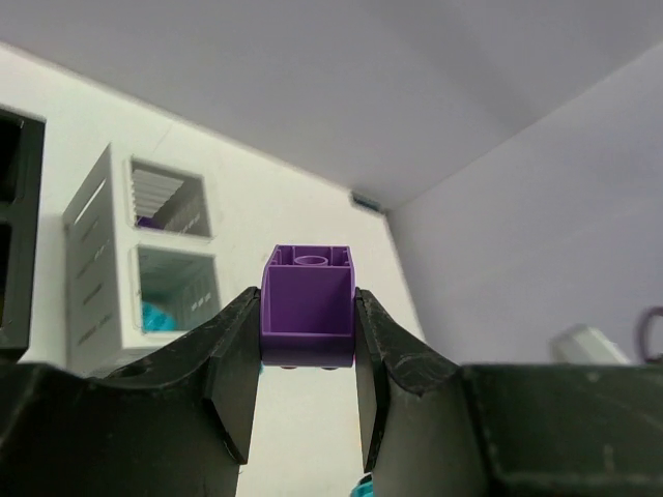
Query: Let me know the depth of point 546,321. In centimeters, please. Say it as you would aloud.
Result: seventy-five centimetres
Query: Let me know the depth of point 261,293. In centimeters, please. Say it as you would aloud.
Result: fourteen centimetres
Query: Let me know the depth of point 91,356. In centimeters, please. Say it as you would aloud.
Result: thirty-three centimetres
